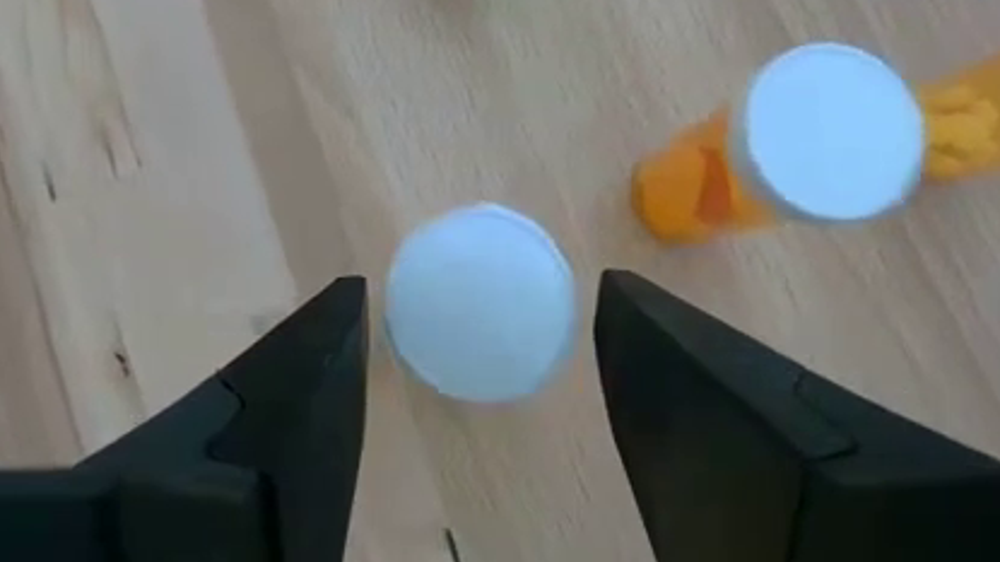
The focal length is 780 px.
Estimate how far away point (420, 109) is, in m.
0.172
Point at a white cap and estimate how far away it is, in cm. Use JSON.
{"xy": [483, 290], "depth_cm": 9.8}
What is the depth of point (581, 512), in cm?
15.8
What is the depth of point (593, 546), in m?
0.157
